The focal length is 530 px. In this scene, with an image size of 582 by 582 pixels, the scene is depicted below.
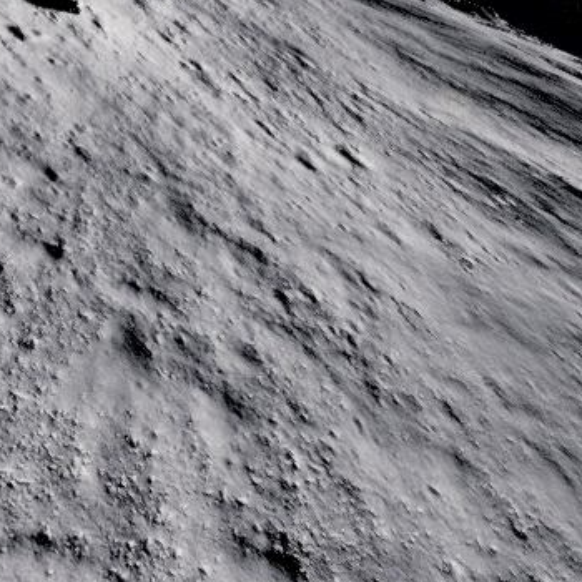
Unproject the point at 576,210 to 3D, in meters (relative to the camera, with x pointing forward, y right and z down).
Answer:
(27.36, 15.65, -4.40)

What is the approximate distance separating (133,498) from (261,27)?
1174 inches

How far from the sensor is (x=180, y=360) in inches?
350

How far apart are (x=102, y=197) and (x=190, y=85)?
8376 mm

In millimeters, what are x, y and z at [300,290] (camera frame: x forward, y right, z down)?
(11664, 242, -93)

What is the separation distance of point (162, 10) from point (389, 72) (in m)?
21.2

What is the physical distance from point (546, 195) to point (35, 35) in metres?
24.9

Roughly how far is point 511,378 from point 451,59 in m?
53.5

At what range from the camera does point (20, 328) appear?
7.99 metres

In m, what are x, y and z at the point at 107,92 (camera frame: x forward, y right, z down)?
(14.21, -4.92, -5.41)

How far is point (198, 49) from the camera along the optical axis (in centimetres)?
2098

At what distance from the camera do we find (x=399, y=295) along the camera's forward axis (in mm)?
13390

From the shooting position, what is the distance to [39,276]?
28.7 ft

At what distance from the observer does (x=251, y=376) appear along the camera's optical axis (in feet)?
30.5

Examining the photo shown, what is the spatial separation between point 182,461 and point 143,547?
3.73ft

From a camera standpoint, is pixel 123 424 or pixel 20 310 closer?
pixel 123 424

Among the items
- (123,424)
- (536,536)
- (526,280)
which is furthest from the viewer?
(526,280)

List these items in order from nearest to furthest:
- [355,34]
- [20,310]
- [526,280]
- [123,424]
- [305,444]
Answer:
[123,424] < [20,310] < [305,444] < [526,280] < [355,34]

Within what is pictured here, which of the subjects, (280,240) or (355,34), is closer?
(280,240)

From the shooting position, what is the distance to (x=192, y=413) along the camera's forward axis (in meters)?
8.29

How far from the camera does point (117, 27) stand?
1813 centimetres

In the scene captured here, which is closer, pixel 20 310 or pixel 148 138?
pixel 20 310

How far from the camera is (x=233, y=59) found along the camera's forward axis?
22360mm
